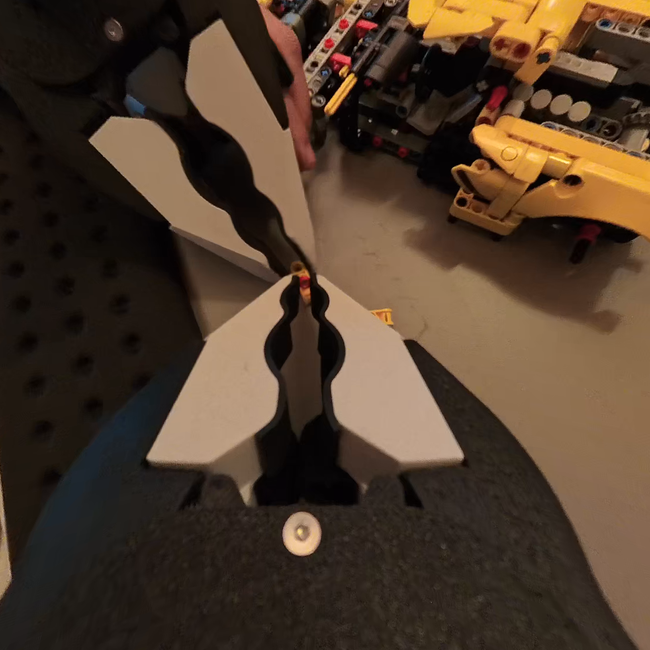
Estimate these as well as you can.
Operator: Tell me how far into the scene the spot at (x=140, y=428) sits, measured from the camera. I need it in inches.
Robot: Depth: 2.7in.
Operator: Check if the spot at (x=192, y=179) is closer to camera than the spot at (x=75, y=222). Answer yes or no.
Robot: Yes
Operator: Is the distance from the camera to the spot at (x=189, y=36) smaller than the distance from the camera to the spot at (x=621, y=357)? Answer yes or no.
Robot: Yes
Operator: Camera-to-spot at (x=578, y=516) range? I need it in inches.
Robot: Around 5.5in.
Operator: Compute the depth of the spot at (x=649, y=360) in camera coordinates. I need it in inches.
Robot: Its depth is about 6.0in.
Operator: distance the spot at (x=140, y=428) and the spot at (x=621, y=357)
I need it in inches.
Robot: Looks like 7.6in.
